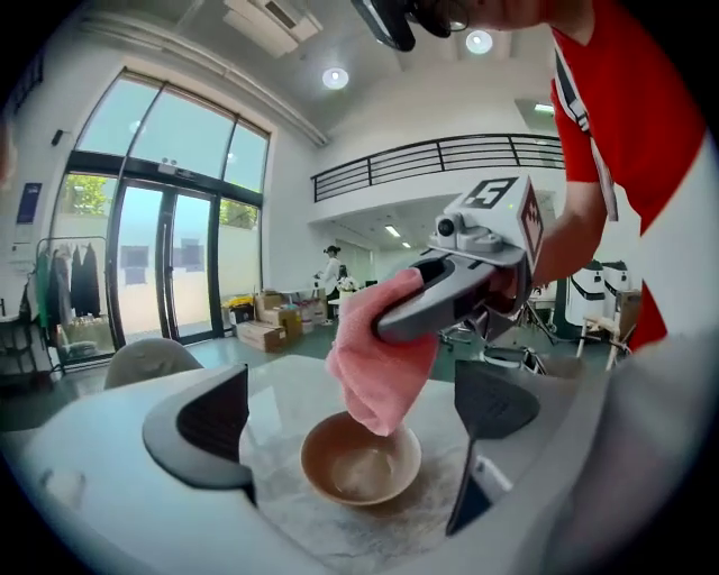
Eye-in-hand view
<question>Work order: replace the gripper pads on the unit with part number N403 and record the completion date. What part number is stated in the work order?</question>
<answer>The part number stated is N403.</answer>
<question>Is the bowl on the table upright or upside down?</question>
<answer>The bowl is upright.</answer>
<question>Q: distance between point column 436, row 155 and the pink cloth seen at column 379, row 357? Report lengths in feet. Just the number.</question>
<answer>13.3</answer>
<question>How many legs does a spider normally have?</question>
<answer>A spider normally has eight legs.</answer>
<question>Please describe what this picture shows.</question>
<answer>A person in a red top uses a hand-held gripper to hold a pink cloth over a brown bowl on a table, in a bright, high-ceilinged room with large glass doors and an upper railing.</answer>
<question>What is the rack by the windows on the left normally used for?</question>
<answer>It is normally used for hanging clothes.</answer>
